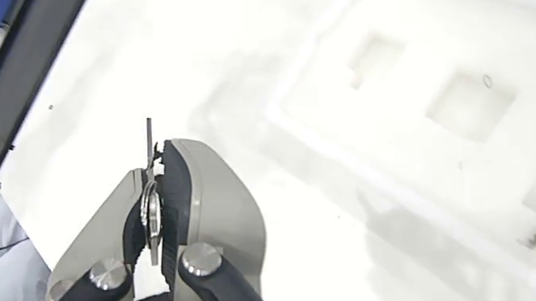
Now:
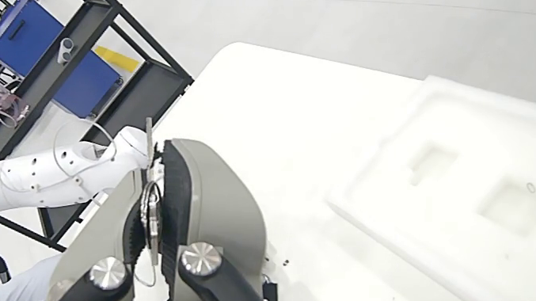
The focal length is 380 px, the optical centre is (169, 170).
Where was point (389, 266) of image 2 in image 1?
[333, 182]
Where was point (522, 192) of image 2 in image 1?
[478, 87]
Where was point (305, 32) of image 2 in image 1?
out of view
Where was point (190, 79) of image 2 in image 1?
out of view
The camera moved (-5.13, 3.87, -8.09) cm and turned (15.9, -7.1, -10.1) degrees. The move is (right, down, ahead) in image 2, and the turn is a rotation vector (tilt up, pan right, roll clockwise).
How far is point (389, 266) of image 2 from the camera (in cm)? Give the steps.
Match in image 1: (333, 182)
Lens distortion: too large to triangulate
Depth by eye ≈ 42.7 cm
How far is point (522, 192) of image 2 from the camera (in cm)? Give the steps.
Match in image 1: (478, 87)
Lens distortion: too large to triangulate
Depth by eye ≈ 35.1 cm
